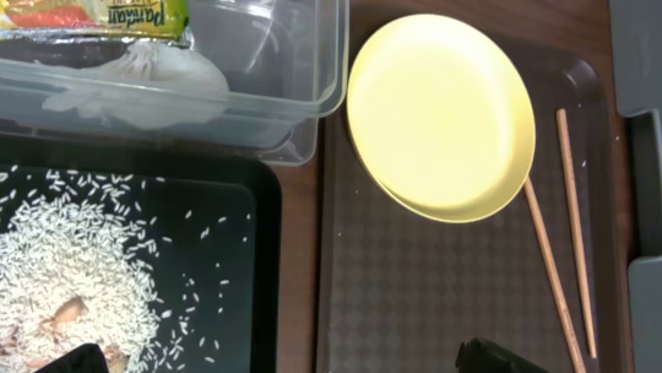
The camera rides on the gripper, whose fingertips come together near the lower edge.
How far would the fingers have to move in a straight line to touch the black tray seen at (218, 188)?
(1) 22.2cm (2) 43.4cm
1
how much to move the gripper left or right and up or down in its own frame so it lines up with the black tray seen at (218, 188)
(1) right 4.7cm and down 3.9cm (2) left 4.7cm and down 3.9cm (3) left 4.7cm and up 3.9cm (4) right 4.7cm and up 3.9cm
2
